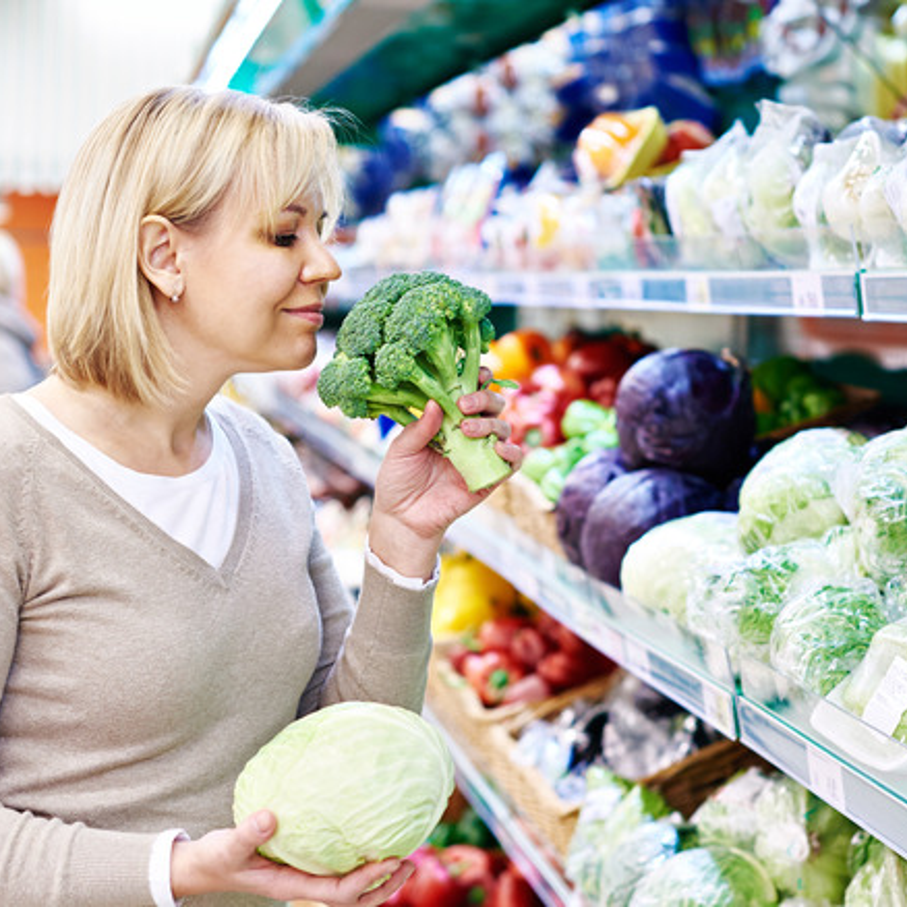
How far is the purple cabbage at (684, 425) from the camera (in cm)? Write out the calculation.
Edges: (616, 418), (755, 418)
Physical size: about 23.4 cm
Size in the image = 755 - 616 = 139 px
Focal length: about 1300 px
Depth = focal length * physical size / size in the image = 1300 * 23.4 / 139 = 218.8 cm
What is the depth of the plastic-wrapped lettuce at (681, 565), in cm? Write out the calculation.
Edges: (728, 512), (643, 607)
Physical size: about 18.7 cm
Size in the image = sqrt((728 - 643)^2 + (607 - 512)^2) = 127 px
Depth = focal length * physical size / size in the image = 1300 * 18.7 / 127 = 191.4 cm
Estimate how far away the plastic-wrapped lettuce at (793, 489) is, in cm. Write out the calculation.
Edges: (745, 549), (864, 438)
Physical size: about 22.6 cm
Size in the image = sqrt((864 - 745)^2 + (549 - 438)^2) = 163 px
Depth = focal length * physical size / size in the image = 1300 * 22.6 / 163 = 180.2 cm
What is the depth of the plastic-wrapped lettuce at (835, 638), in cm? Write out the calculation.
Edges: (864, 578), (790, 680)
Physical size: about 14.0 cm
Size in the image = sqrt((864 - 790)^2 + (680 - 578)^2) = 126 px
Depth = focal length * physical size / size in the image = 1300 * 14.0 / 126 = 144.4 cm
